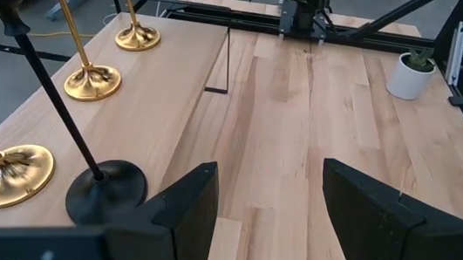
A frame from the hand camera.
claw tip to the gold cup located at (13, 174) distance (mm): 278
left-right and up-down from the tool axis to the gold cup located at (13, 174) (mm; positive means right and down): [-231, 79]
